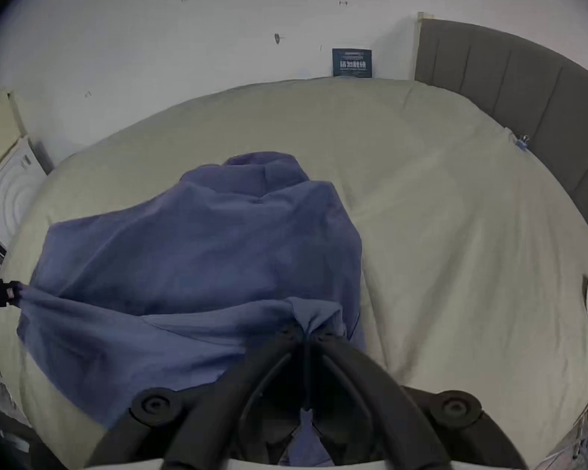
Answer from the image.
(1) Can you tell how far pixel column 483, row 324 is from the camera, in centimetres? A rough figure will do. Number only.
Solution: 13
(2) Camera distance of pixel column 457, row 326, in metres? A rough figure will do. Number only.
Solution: 0.14
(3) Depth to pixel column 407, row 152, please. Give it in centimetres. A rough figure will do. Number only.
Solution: 28
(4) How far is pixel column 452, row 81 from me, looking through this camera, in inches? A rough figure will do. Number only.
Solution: 17
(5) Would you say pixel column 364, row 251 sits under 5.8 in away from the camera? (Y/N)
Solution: N
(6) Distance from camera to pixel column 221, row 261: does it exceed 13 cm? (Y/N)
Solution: Y
